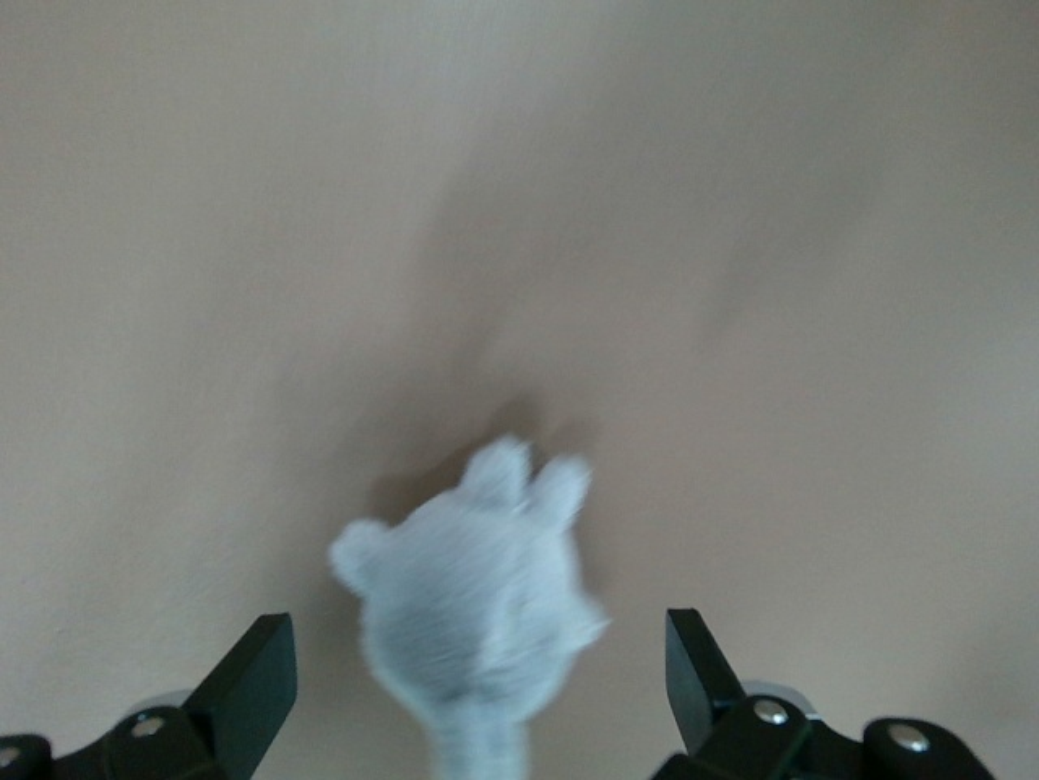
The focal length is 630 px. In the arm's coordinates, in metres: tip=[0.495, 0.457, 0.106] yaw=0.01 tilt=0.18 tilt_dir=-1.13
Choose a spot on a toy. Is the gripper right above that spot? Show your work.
Toy: at (478, 618)
Where the gripper would land: (478, 522)
Offset right in the image ≈ 0.000 m
Offset up in the image ≈ -0.023 m
Image right, in the arm's axes = (cos(yaw), sin(yaw)) = (cos(0.01), sin(0.01)) = (1.000, 0.010)
Image up, in the arm's axes = (-sin(yaw), cos(yaw)) = (-0.010, 1.000)
Move = offset right * image right + offset up * image up = 0.000 * (1.000, 0.010) + (-0.023) * (-0.010, 1.000) = (0.000, -0.023) m
Target = tip + move = (0.495, 0.457) + (0.000, -0.023) = (0.495, 0.434) m
Length of the move = sqrt(0.000^2 + (-0.023)^2) = 0.023 m
Lined up (within 0.02 m)? 0.023 >= 0.02, so no
